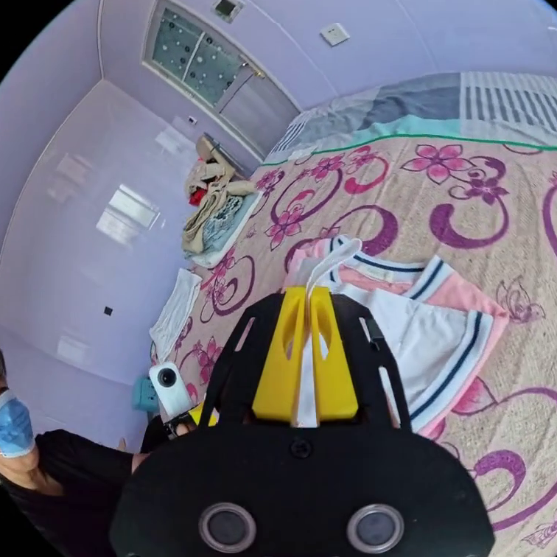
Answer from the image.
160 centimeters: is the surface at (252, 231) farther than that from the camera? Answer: no
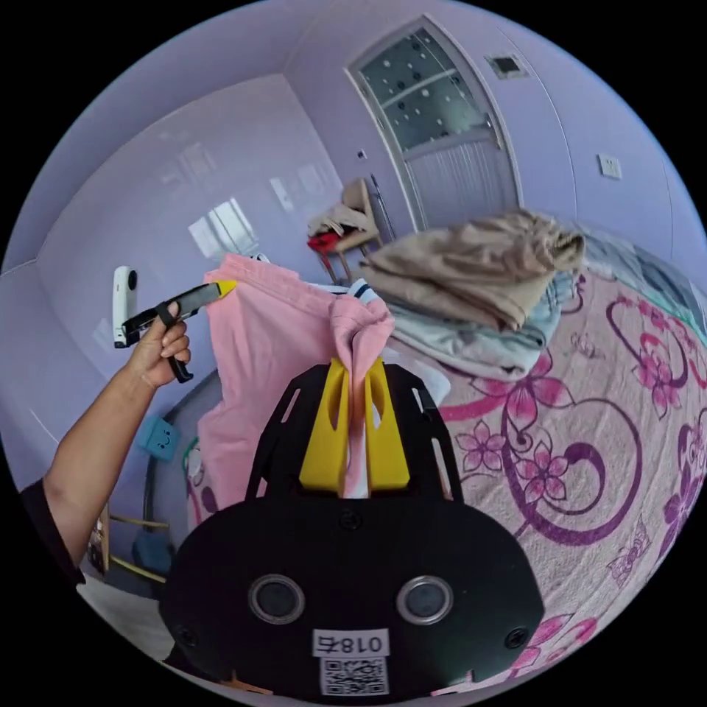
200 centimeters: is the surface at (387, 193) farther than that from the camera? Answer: no
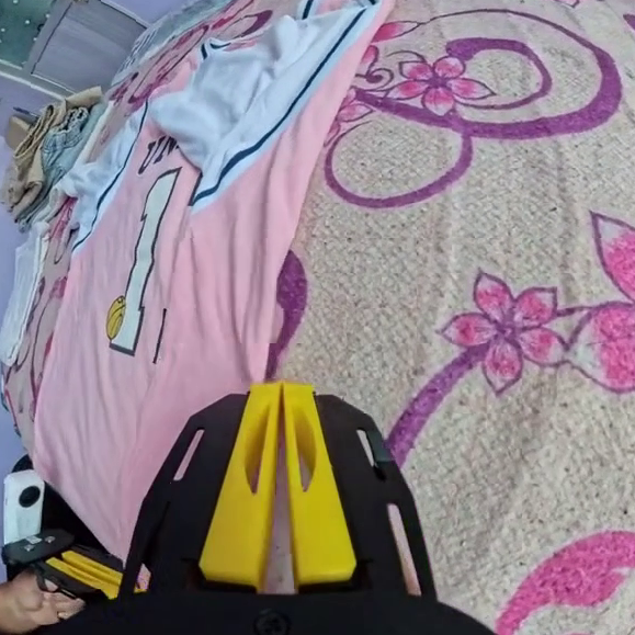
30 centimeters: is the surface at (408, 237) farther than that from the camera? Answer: no
